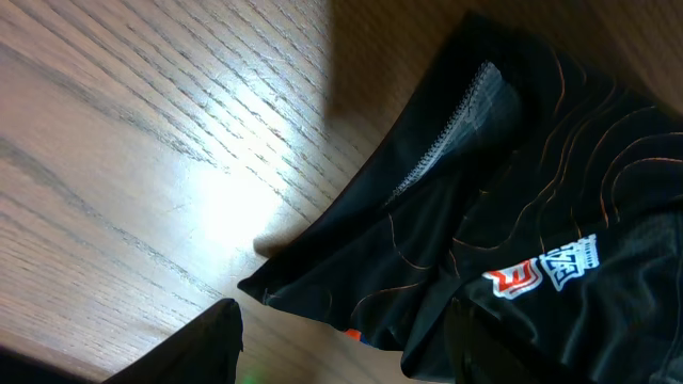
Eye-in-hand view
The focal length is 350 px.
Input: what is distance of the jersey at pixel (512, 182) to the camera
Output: 13.9 cm
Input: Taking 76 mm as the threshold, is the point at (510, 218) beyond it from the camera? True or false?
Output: true
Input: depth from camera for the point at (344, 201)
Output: 15.9 cm
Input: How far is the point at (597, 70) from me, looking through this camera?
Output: 13.1 cm
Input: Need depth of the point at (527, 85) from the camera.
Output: 13.1 cm
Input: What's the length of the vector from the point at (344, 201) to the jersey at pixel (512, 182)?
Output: 7.1 cm
